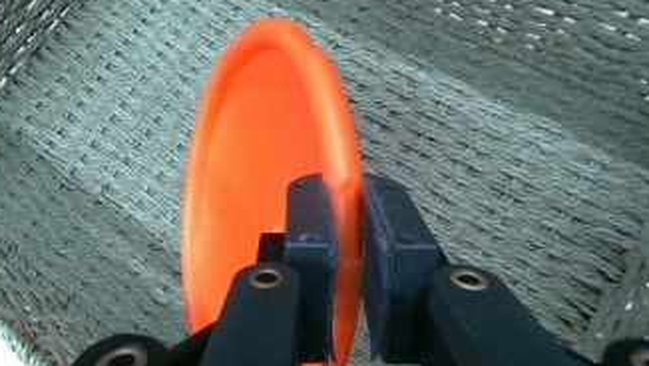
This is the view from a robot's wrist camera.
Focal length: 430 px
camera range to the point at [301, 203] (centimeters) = 9
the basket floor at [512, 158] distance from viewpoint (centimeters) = 23
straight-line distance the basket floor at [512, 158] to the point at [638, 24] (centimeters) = 8
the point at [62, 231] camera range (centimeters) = 25
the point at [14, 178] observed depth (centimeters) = 27
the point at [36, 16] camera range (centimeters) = 28
